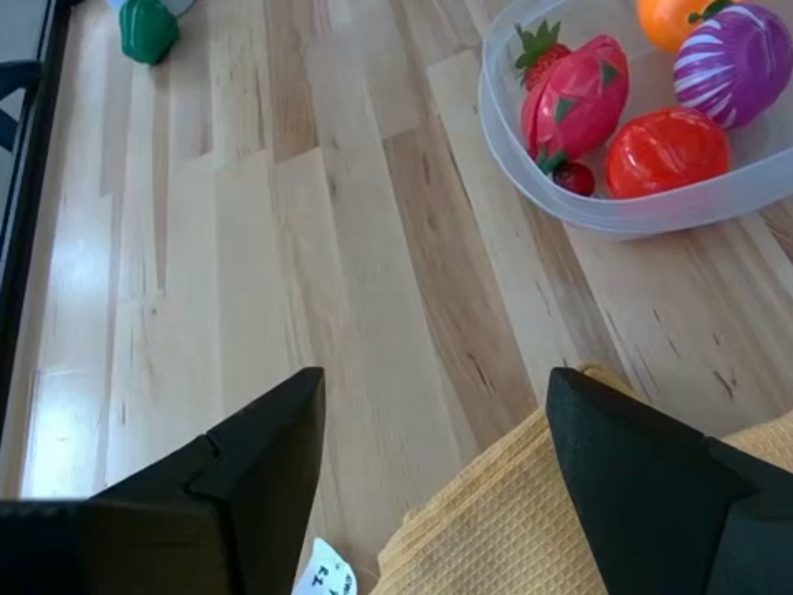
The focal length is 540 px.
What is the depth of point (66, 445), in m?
0.359
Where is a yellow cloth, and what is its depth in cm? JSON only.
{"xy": [491, 539], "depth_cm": 21.4}
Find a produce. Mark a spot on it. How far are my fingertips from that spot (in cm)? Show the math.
Where the fingertips would meet: at (448, 396), depth ≈ 11.0 cm
Produce: at (734, 63), depth ≈ 24.5 cm
Forward = object depth - fingertip depth = 24.5 - 11.0 = 13.5 cm
Right of the fingertips ≈ 14.5 cm
Down from the fingertips ≈ -13.0 cm
Total distance = sqrt(forward^2 + right^2 + down^2) = sqrt(13.5^2 + 14.5^2 + (-13.0)^2) = 23.7 cm
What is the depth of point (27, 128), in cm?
52.4
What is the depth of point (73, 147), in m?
0.509
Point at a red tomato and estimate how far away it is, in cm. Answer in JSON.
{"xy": [668, 151], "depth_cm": 25.1}
